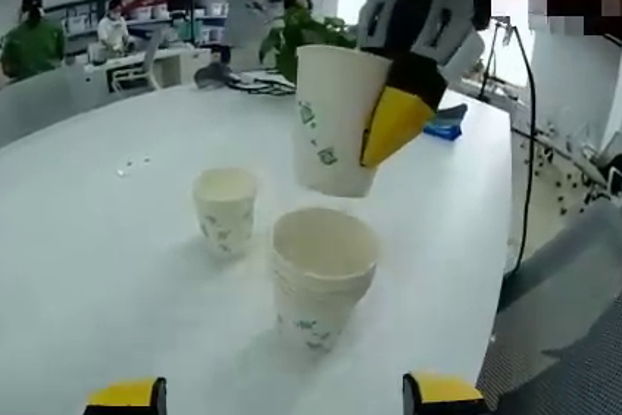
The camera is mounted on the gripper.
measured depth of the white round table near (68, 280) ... 295mm
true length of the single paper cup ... 98mm
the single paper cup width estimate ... 59mm
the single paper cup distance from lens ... 301mm
